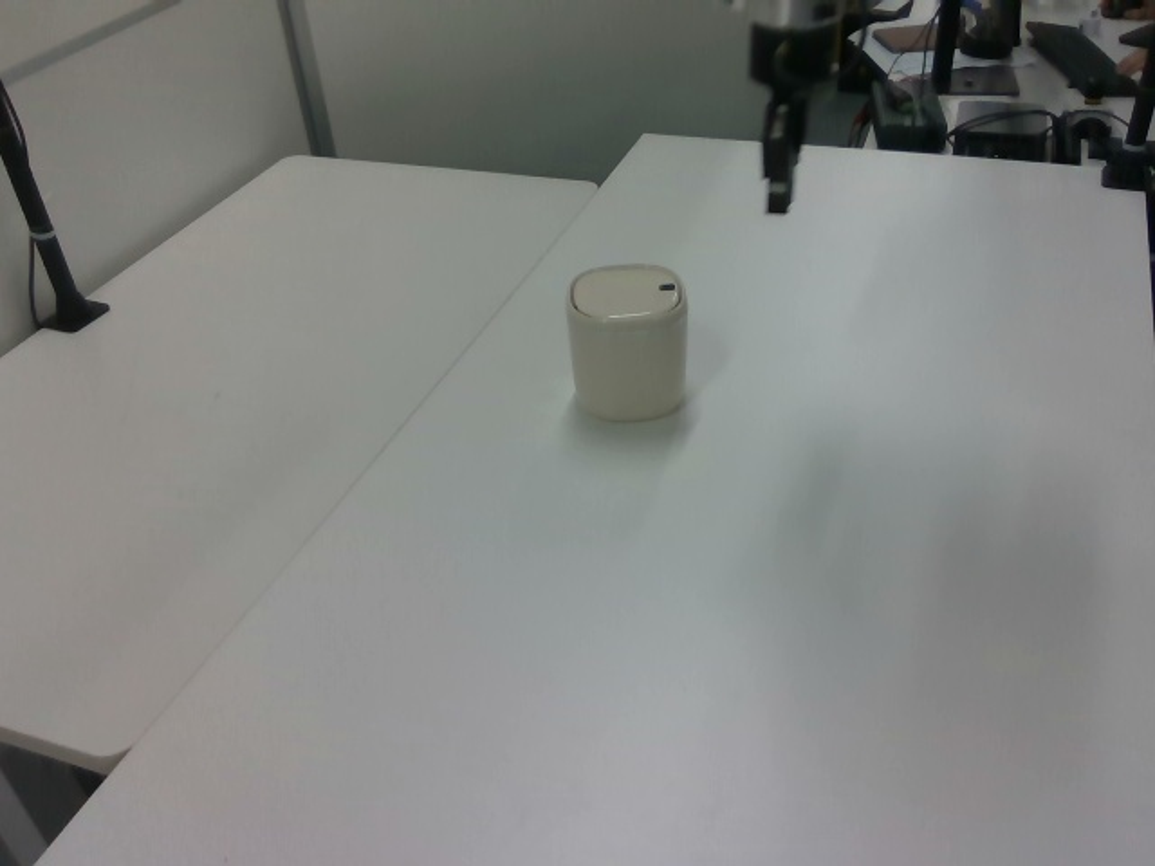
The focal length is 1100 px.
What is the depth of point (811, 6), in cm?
93.5
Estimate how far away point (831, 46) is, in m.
0.975
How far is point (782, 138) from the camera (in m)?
0.983
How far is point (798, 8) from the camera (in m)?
0.936
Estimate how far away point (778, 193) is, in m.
1.054
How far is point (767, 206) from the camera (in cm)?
107.2
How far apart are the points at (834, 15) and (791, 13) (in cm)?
4.1
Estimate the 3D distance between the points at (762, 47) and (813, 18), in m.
0.053
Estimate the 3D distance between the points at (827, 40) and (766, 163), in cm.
11.6
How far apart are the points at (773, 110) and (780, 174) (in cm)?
5.9
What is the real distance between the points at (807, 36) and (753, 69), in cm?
5.7
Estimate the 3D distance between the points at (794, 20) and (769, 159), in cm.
12.2
